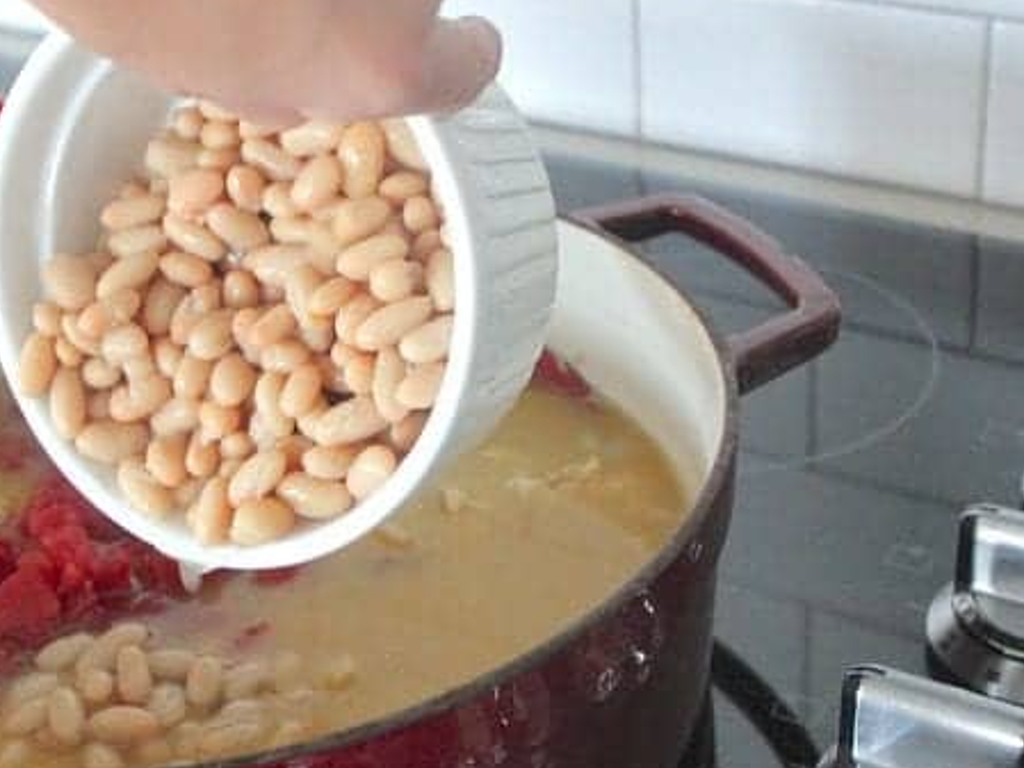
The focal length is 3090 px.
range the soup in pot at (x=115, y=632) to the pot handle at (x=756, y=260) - 0.18 meters
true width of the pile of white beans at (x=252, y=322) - 0.09 meters
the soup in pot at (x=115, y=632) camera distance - 0.70 meters
